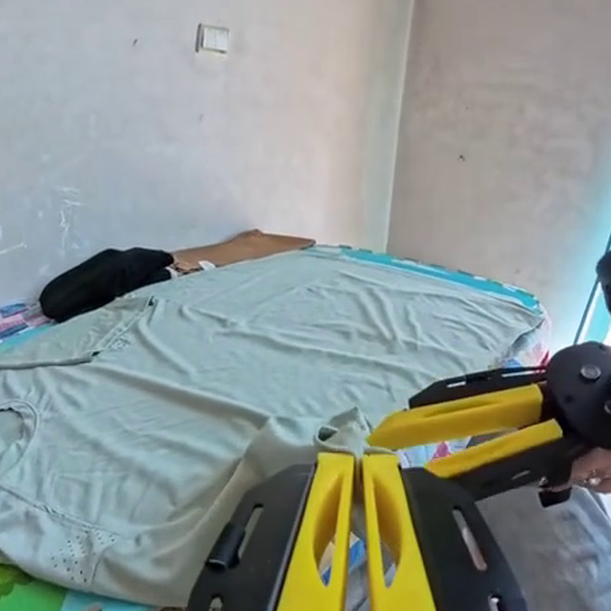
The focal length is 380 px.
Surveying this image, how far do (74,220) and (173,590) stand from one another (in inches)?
66.72

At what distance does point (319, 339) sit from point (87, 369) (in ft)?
1.694

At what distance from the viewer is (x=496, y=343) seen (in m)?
0.804

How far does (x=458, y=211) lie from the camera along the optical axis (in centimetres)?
272.6

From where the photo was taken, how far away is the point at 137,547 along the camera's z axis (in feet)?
1.076

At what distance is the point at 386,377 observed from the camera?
65.8 cm

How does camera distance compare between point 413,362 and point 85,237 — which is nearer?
point 413,362

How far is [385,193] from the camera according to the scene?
305.6cm

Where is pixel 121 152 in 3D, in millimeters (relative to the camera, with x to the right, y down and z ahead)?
(-830, -750, 1649)

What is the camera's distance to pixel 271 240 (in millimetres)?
2001

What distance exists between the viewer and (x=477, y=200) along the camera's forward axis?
8.564ft

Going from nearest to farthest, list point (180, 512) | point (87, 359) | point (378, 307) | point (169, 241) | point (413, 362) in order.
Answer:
1. point (180, 512)
2. point (413, 362)
3. point (87, 359)
4. point (378, 307)
5. point (169, 241)

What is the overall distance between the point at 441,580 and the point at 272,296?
1080 millimetres

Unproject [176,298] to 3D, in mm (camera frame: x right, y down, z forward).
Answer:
(-402, -39, 1189)

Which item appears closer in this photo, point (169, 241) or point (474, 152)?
point (169, 241)

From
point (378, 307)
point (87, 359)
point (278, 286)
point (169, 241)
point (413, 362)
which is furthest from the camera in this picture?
point (169, 241)

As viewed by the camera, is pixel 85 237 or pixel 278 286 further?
pixel 85 237

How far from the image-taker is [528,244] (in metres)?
2.390

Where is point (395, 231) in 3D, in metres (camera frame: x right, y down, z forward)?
(0.717, -0.637, 3.143)

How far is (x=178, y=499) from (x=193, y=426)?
14.5cm

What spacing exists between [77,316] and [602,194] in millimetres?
2763

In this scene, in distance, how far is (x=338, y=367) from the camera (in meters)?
0.699

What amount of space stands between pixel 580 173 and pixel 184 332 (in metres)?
2.498
